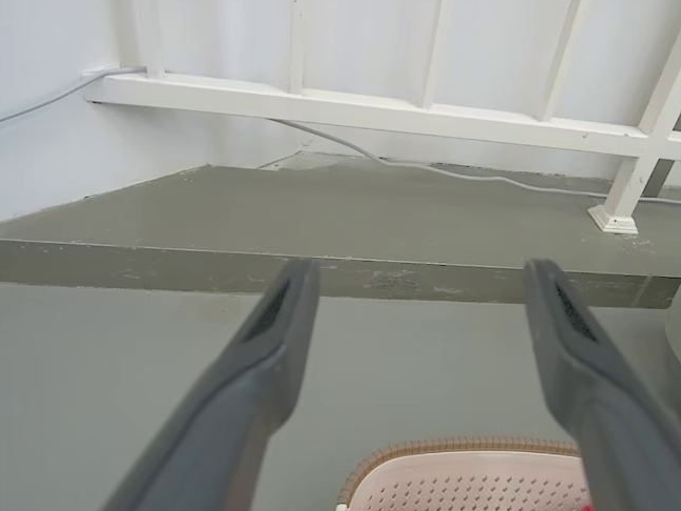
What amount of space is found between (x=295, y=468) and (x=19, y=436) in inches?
11.71

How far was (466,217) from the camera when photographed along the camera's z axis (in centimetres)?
87.2

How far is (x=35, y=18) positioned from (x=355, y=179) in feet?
1.696

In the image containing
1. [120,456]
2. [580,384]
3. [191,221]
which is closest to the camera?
[580,384]

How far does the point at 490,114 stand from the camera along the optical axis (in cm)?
77.3

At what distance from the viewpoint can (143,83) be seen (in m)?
0.726

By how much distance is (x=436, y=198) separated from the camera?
91.7 centimetres

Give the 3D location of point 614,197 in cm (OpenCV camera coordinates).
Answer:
(49.1, -10.6, 86.7)

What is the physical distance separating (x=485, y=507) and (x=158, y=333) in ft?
1.520

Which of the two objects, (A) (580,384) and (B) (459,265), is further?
(B) (459,265)

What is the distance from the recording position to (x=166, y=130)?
85.0cm

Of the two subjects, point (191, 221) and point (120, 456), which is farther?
point (191, 221)

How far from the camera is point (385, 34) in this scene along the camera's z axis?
918 millimetres

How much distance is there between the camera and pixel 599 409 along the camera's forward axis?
67 mm

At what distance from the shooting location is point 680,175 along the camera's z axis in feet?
3.367

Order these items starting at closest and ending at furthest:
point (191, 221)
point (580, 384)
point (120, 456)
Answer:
point (580, 384) → point (120, 456) → point (191, 221)

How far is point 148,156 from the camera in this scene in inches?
33.53

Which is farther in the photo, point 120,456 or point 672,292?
point 672,292

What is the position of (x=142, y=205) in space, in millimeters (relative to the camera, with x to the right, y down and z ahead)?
(-298, -77, 814)

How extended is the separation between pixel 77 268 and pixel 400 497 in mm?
544

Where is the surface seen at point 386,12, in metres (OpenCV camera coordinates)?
(0.081, -0.434, 0.896)

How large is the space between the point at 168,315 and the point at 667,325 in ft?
2.201

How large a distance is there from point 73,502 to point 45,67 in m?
0.512
